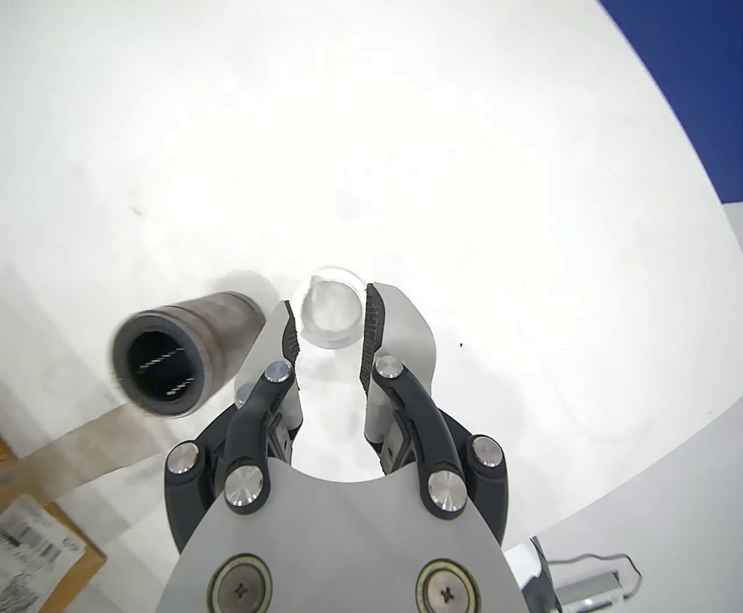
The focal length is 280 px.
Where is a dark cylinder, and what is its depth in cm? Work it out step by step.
Pixel: (197, 335)
Edge pixels: (179, 303), (204, 403)
Apparent size = √((204 − 179)² + (403 − 303)²) = 103 px
Actual size ≈ 4.8 cm
Distance from the camera = focal length × actual size / apparent size = 280 × 4.8 / 103 = 13.0 cm
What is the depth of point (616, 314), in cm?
16.8
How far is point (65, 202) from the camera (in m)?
0.19
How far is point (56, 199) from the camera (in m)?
0.19
